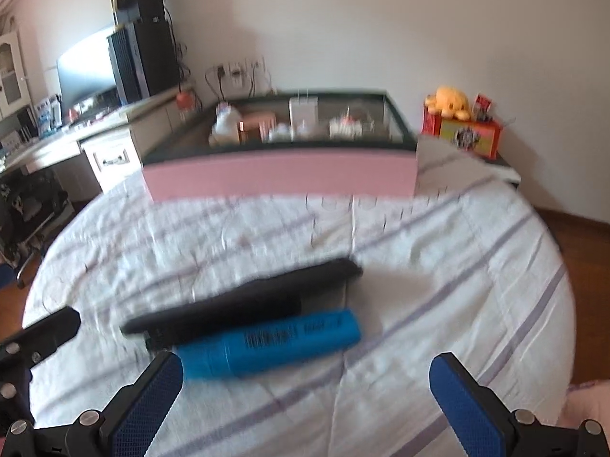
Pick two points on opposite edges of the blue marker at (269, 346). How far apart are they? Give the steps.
Real size ≈ 2.4 cm
Opposite edges: (264, 325), (274, 368)
Apparent size = sqrt((274 - 264)^2 + (368 - 325)^2) = 44 px
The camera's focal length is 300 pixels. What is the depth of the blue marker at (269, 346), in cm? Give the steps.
Depth = focal length * real size / apparent size = 300 * 2.4 / 44 = 16.4 cm
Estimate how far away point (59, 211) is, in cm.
134.0
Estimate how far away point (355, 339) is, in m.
0.159
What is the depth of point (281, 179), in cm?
27.0
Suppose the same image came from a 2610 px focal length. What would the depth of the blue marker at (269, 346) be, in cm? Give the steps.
Depth = focal length * real size / apparent size = 2610 * 2.4 / 44 = 142.4 cm
